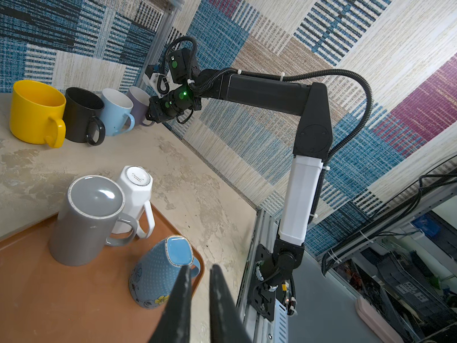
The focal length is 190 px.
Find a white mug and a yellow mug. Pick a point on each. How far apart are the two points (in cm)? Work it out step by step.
White mug: at (134, 181), depth ≈ 33.7 cm
Yellow mug: at (37, 125), depth ≈ 37.8 cm
Difference across the image ≈ 22.8 cm
Depth difference = 37.8 − 33.7 = 4.1 cm
Distance = √(difference across the image² + depth difference²) = √(22.8² + 4.1²) = 23.2 cm
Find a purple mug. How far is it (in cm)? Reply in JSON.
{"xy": [138, 95], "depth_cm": 59.8}
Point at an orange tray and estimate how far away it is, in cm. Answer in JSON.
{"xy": [12, 295], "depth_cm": 24.2}
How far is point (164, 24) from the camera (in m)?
0.74
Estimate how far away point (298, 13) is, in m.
0.58
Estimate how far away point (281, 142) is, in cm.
69.6
